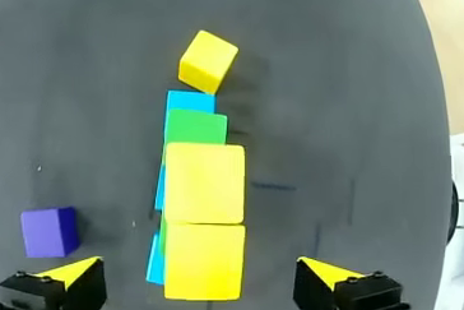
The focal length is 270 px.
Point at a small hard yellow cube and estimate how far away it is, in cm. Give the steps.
Location: (203, 172)
Opposite edges: (165, 182), (243, 185)
Apparent span = sqrt((243 - 165)^2 + (185 - 182)^2) = 78 px
Physical span ≈ 3.0 cm
Depth = focal length * physical span / apparent span = 270 * 3.0 / 78 = 10.4 cm
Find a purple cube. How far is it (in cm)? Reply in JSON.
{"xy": [50, 227], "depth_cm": 14.2}
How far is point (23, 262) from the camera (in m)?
0.162
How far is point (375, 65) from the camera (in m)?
0.228
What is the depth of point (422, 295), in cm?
21.2
